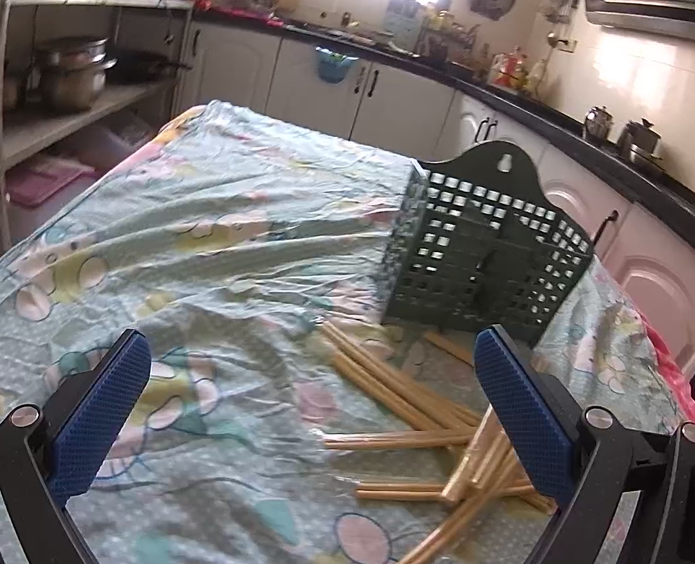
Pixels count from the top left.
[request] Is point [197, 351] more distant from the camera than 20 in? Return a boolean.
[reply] False
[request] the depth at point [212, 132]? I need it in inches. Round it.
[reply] Roughly 22 in.
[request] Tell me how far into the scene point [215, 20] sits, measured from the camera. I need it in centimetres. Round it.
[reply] It's roughly 136 cm from the lens.
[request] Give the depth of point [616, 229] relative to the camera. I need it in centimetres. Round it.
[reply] Estimated at 69 cm.
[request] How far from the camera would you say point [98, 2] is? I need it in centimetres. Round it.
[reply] Approximately 66 cm.
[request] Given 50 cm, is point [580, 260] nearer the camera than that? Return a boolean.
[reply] True
